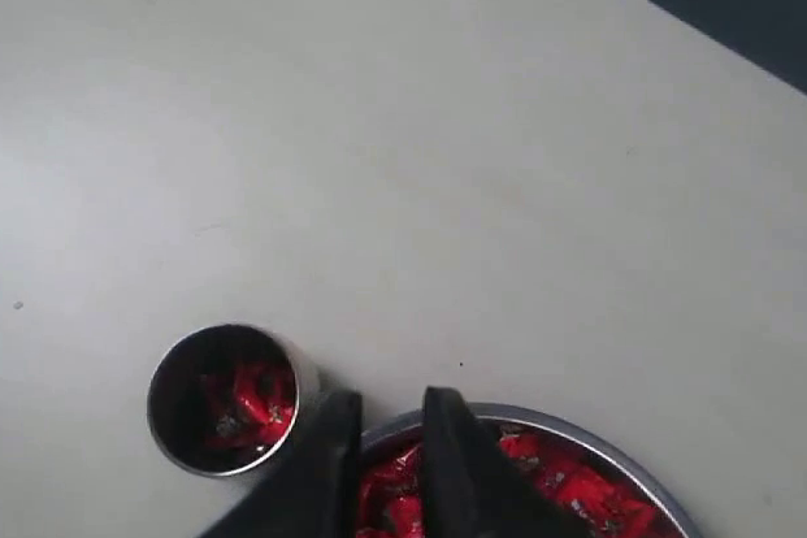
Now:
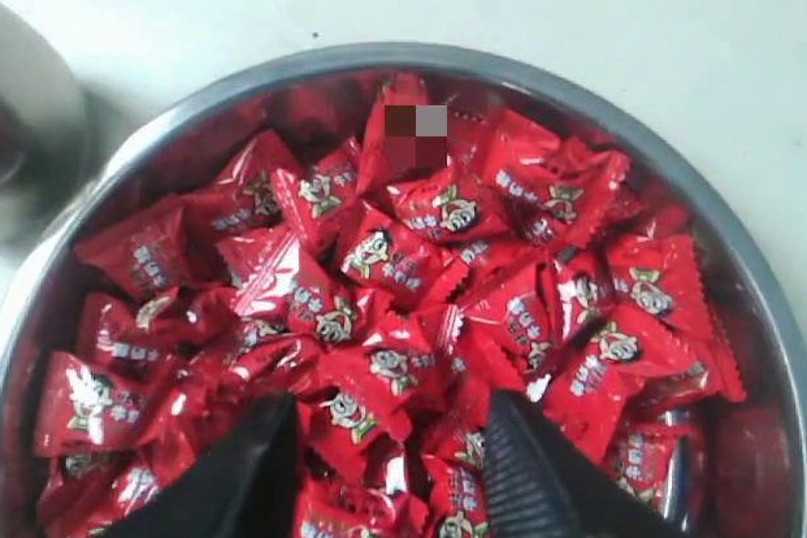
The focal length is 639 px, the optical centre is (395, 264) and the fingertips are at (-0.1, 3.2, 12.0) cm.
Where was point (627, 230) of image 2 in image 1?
out of view
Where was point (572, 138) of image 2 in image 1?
[621, 488]
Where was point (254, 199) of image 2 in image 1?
[413, 479]
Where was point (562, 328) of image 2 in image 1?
out of view
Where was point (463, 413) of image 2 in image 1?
out of view
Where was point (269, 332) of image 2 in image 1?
out of view
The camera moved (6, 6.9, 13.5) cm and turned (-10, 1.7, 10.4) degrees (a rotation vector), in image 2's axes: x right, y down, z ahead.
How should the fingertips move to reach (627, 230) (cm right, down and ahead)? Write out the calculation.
Same point in image 1: out of view, so can't triangulate
Estimated depth: about 20.5 cm
Right of the camera = (x - centre x) * depth / focal length = (627 - 395) * 20.5 / 639 = 7.4 cm
Down from the camera = (y - centre y) * depth / focal length = (230 - 264) * 20.5 / 639 = -1.1 cm
From the fingertips = (right, down, depth) - fingertips = (7.4, -1.1, 20.5) - (-0.1, 3.2, 12.0) = (7.5, -4.3, 8.5) cm
Would the fingertips close on that exact spot? no
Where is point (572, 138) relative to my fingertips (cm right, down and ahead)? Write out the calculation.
Same point in image 1: (621, 488)
Lens distortion: small
With the camera's turn undone = (621, 488) rotated by (10, -1.7, -10.4) degrees = (617, 328)
Disparity in y = 328 - 138 = 190 px
Pixels from centre = 328 - 264 = 64 px
Depth = (focal length * move down - pixels from centre * move ahead) / disparity = (639 * 6.9 - 64 * 13.5) / 190 = (4409.1 - 864) / 190 = 3545.1 / 190 = 18.7 cm
Right of the camera = (x - centre x) * depth / focal length = (572 - 395) * 18.7 / 639 = 5.2 cm
Down from the camera = (y - centre y) * depth / focal length = (138 - 264) * 18.7 / 639 = -3.7 cm
From the fingertips = (right, down, depth) - fingertips = (5.2, -3.7, 18.7) - (-0.1, 3.2, 12.0) = (5.3, -6.9, 6.7) cm
Would the fingertips close on that exact spot? no
